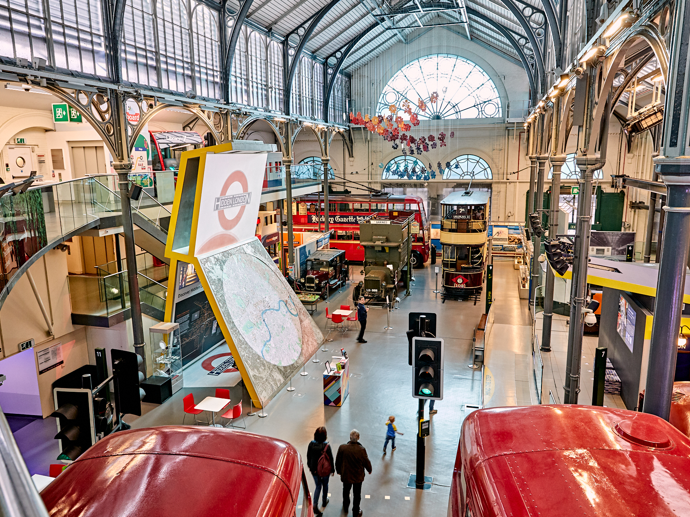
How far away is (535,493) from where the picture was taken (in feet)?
10.1

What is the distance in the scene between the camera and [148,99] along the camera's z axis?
531 inches

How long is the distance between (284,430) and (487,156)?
27611 mm

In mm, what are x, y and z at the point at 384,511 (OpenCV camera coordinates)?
(593, 3800, 7384)

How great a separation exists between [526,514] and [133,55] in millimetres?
14538

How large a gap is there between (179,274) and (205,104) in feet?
23.6

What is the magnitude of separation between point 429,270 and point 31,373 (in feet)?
61.1

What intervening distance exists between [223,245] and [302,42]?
1413 centimetres

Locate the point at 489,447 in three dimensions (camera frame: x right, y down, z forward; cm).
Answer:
(108, 142, 370)

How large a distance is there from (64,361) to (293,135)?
48.6 ft

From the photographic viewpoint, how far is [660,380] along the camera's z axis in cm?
460

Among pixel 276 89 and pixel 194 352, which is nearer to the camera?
pixel 194 352

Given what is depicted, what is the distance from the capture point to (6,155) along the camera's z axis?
1621 centimetres

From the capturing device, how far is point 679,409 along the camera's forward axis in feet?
17.1

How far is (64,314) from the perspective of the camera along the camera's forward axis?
476 inches

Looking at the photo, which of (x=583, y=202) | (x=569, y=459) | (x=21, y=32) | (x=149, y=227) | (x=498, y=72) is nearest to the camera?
(x=569, y=459)

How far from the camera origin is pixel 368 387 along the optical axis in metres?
11.8

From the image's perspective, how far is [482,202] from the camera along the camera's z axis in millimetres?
20129

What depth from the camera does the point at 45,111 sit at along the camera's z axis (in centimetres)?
1726

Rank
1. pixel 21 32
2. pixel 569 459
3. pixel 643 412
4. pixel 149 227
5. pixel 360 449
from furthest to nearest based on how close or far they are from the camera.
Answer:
1. pixel 149 227
2. pixel 21 32
3. pixel 360 449
4. pixel 643 412
5. pixel 569 459

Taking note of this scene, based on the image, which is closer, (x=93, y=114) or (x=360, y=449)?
(x=360, y=449)

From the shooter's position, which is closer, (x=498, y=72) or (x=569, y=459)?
(x=569, y=459)

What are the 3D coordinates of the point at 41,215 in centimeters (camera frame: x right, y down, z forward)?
(-572, -81, 916)
